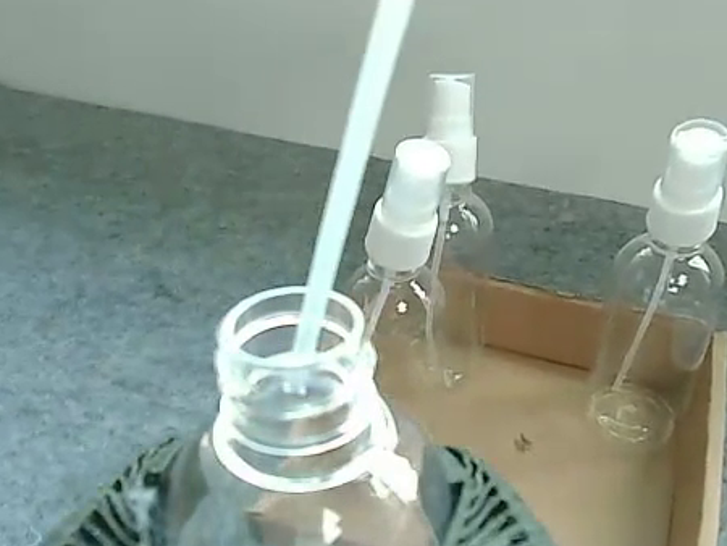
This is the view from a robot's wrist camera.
Q: Judging from the image, how far is the open bottle at x=294, y=412 from the box at x=697, y=477 in inches? Digits only.
A: 8.7
Q: What's the camera depth reading for the open bottle at x=294, y=412 in inches? Digits only.
A: 3.7
Q: Quick one: point x=289, y=241 or the box at x=697, y=477, which is farther out from the camera?
A: point x=289, y=241
Q: please estimate depth for point x=178, y=41
(Unit: inches) Digits only.
A: 22.0
Q: In terms of distance to the camera, which is greater: point x=588, y=340 or point x=327, y=170?
A: point x=327, y=170
